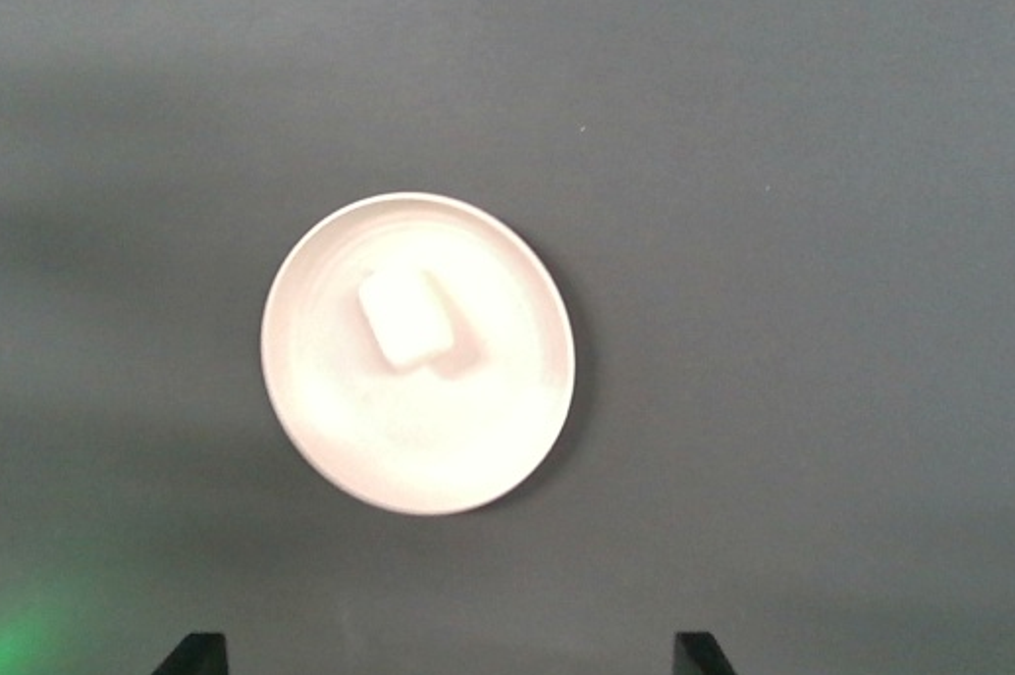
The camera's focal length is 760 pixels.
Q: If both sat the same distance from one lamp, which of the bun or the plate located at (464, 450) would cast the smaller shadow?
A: the bun
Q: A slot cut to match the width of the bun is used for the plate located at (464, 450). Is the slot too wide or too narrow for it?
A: too narrow
